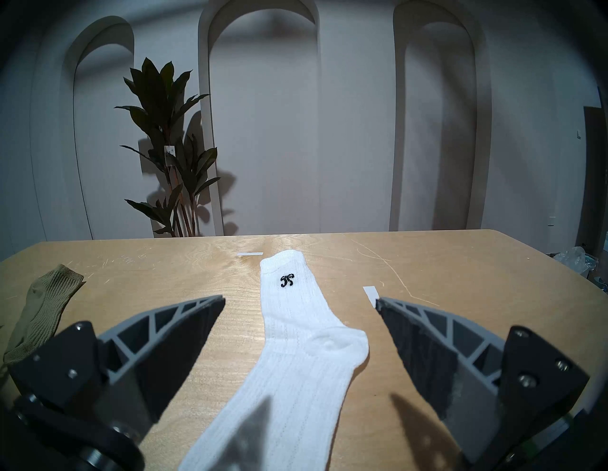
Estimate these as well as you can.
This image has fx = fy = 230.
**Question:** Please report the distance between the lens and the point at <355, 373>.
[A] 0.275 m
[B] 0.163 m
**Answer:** [B]

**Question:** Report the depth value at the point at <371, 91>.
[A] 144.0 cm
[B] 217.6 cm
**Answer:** [A]

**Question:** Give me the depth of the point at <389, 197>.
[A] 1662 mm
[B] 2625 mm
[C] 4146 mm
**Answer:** [A]

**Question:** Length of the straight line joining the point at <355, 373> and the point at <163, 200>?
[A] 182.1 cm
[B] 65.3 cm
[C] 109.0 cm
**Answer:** [A]

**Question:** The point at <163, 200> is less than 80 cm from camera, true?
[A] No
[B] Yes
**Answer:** [A]

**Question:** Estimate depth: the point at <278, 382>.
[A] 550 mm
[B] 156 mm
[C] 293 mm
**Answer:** [B]

